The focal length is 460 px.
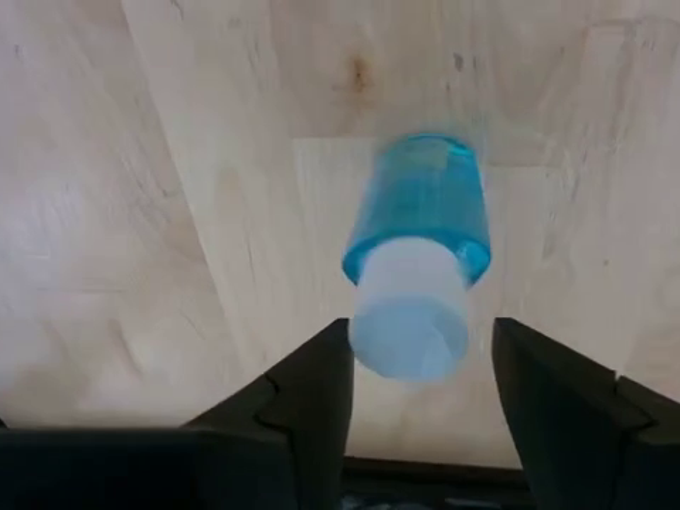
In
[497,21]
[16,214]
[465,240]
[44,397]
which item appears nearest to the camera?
[465,240]

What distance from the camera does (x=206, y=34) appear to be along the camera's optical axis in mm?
146

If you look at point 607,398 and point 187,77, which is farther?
point 187,77

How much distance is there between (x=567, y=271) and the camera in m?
0.176

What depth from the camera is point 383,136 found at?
0.156 metres

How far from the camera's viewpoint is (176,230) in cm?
19.9

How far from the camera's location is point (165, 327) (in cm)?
24.2

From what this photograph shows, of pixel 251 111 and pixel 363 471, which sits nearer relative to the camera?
pixel 251 111

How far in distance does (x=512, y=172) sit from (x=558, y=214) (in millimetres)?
26

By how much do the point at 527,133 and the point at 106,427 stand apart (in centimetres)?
32.1

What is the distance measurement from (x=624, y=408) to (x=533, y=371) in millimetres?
21

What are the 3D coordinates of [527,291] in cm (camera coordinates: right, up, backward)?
(7.9, -1.5, -18.6)

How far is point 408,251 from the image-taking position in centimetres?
9.6

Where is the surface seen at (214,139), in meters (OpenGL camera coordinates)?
(-0.045, 0.041, -0.168)

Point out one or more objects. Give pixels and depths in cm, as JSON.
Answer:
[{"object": "white cap", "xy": [412, 276], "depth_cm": 8.8}]

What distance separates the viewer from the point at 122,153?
0.179 meters

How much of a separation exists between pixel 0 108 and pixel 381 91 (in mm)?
140

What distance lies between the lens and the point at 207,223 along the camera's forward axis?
0.193 metres
